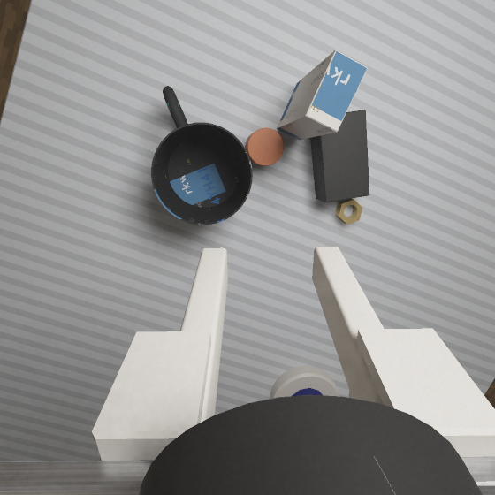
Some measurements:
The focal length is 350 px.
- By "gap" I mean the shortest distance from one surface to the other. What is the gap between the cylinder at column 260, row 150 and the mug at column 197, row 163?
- 0.7 centimeters
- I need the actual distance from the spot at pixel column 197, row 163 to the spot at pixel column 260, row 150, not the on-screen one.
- 7.1 centimeters
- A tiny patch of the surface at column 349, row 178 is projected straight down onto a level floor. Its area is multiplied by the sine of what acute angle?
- 90 degrees
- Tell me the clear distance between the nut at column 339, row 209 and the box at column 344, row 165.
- 0.6 centimeters
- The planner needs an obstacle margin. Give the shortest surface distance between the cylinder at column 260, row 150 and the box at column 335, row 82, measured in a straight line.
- 0.7 centimeters
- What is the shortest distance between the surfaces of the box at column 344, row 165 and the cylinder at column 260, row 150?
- 3.7 centimeters
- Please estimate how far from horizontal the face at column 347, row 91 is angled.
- 0 degrees
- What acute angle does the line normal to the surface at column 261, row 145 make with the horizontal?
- 90 degrees
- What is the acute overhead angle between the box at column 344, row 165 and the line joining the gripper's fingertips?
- 83 degrees
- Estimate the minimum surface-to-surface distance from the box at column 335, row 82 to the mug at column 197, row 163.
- 4.8 centimeters
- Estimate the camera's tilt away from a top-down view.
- 15 degrees
